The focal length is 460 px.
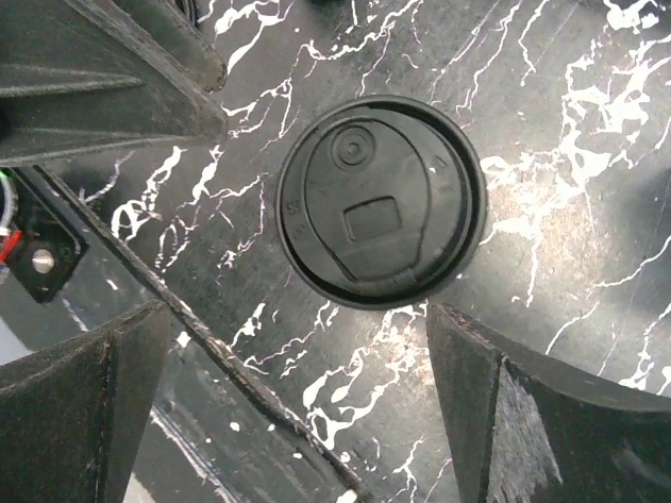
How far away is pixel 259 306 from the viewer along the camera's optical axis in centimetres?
32.6

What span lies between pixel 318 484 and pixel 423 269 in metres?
0.214

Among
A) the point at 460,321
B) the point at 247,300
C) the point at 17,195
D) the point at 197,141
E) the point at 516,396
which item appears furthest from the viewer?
the point at 17,195

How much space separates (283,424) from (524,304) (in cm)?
18.1

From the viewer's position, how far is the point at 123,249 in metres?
0.362

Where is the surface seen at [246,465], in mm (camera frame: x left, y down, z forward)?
(65, 156, 331)

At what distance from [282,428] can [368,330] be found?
0.097m

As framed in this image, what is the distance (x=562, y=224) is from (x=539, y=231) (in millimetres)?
12

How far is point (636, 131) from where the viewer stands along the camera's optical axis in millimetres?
261

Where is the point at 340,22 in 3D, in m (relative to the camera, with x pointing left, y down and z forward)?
(-0.003, -0.154, 0.311)

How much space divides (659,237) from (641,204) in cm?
2.0

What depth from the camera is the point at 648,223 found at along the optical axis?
0.259 m

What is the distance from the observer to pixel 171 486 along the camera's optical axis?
1.132 ft

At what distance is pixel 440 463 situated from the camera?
28.9 centimetres

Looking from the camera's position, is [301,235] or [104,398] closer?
[104,398]

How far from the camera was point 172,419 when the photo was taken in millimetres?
349

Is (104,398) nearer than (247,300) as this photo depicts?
Yes

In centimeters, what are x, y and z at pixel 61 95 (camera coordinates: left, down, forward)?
(8.6, -4.9, 14.1)

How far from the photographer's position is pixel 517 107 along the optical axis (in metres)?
0.279

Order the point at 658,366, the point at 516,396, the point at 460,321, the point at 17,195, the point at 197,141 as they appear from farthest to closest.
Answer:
1. the point at 17,195
2. the point at 658,366
3. the point at 197,141
4. the point at 460,321
5. the point at 516,396

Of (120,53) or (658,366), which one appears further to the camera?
(658,366)

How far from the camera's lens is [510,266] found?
0.279m

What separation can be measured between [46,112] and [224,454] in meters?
0.274
